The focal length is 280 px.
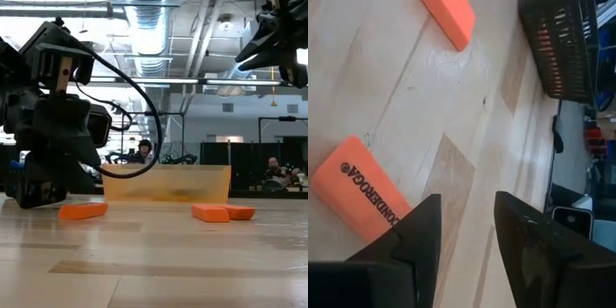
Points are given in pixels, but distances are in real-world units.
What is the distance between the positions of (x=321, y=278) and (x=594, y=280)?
0.044 meters

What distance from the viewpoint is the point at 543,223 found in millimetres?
78

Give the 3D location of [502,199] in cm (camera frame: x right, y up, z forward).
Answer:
(1.4, -1.6, 9.8)

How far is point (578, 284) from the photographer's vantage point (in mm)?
54

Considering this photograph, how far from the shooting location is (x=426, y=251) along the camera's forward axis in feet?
0.222

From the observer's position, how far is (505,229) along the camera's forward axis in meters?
0.093

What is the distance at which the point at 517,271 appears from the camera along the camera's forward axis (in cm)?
8.4

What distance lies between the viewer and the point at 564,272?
58 mm

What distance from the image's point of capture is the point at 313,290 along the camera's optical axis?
0.034m

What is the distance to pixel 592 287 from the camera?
0.163 feet

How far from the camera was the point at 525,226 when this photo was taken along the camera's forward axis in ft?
0.253

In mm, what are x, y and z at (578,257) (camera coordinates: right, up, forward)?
(25, -22, 60)

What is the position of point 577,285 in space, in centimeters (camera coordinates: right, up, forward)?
(2.2, -2.5, 5.4)
